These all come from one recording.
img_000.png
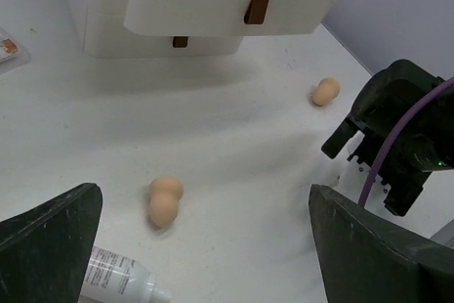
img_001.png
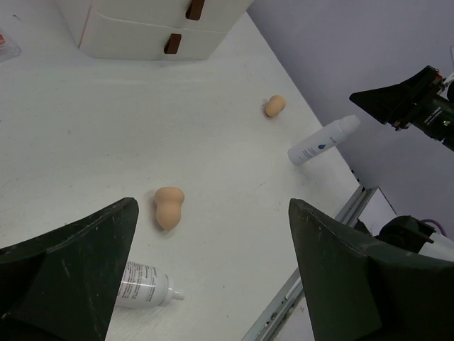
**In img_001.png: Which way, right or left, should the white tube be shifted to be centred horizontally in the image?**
left

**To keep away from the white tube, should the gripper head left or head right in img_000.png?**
right

